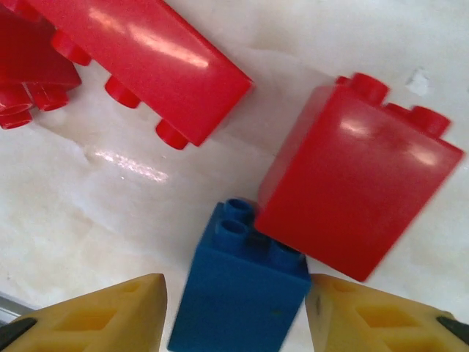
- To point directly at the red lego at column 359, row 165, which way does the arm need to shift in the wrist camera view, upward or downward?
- Up
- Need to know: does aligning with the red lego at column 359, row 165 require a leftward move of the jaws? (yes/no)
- No
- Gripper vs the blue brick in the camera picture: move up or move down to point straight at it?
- Up
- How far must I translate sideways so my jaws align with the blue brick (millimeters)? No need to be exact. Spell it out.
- Right by three millimetres
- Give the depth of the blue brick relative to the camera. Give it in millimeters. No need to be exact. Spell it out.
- Seventy-six millimetres
